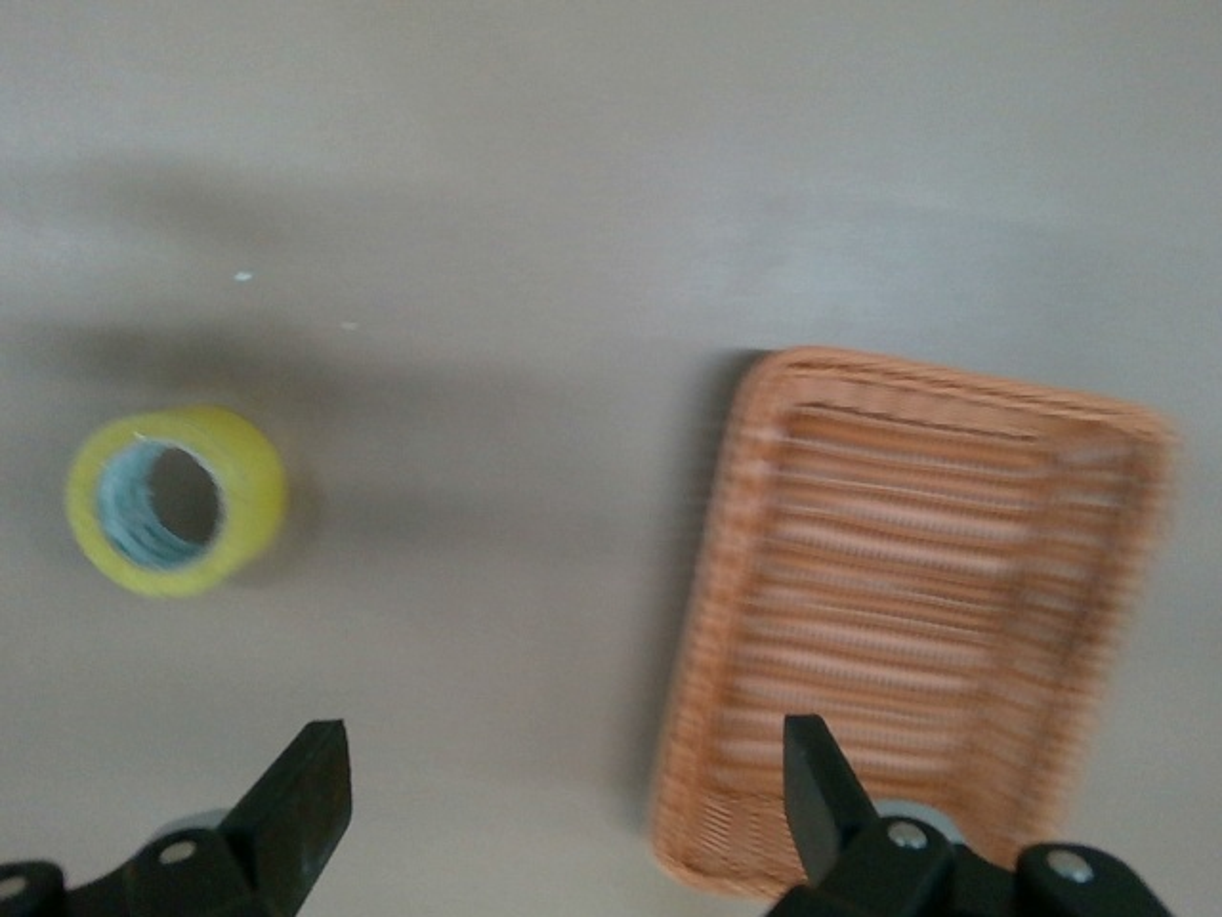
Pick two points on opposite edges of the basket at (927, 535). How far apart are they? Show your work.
Physical size: about 24.4 cm
Opposite edges: (693, 598), (1104, 686)
Size in pixels = sqrt((1104 - 693)^2 + (686 - 598)^2) = 420 px
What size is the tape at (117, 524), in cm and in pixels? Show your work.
Physical size: about 10.6 cm
Opposite edges: (161, 411), (192, 595)
Size in pixels = sqrt((192 - 161)^2 + (595 - 411)^2) = 187 px
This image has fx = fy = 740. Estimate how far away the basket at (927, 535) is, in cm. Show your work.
Depth = focal length * physical size / size in pixels = 740 * 24.4 / 420 = 43.0 cm
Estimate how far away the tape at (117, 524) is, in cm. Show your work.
Depth = focal length * physical size / size in pixels = 740 * 10.6 / 187 = 41.9 cm
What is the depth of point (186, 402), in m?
0.450
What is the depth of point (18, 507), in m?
0.461
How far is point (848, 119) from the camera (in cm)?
42.2
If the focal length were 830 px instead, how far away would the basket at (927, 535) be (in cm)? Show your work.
Depth = focal length * physical size / size in pixels = 830 * 24.4 / 420 = 48.2 cm
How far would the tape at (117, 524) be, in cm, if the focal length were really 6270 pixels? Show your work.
Depth = focal length * physical size / size in pixels = 6270 * 10.6 / 187 = 355.4 cm
